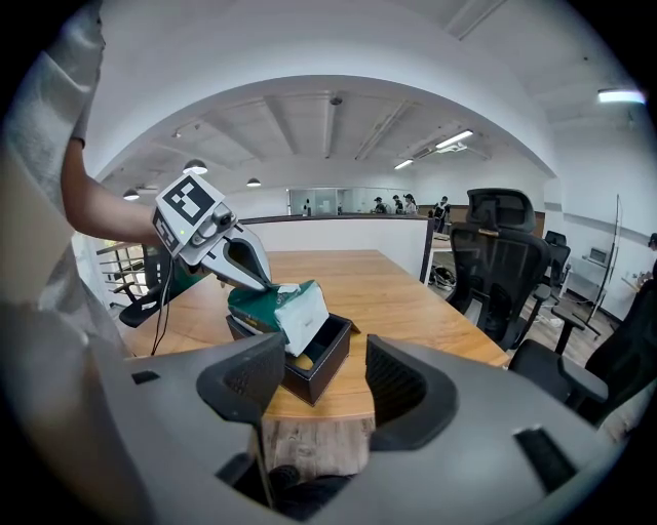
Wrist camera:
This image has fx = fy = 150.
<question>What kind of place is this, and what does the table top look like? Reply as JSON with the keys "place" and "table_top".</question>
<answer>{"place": "office", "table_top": "light brown wood"}</answer>
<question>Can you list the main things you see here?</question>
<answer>I can see a wooden table, an open black box, a green and white packet, a hand-held gripper with a square black-and-white marker, a person's arm, black office chairs and ceiling lights.</answer>
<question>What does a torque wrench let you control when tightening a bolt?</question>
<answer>How much turning force is applied</answer>
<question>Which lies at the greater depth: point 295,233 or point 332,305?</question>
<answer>Point 295,233.</answer>
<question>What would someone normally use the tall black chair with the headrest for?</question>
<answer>It is normally used for sitting on, for example while working at a desk.</answer>
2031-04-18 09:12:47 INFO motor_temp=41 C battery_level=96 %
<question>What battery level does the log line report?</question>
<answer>The log line reports a battery level of 96 %.</answer>
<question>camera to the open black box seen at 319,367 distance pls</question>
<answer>About 18.1 centimetres.</answer>
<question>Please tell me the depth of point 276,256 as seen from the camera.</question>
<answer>About 98.8 centimetres.</answer>
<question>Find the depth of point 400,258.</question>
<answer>About 121.6 centimetres.</answer>
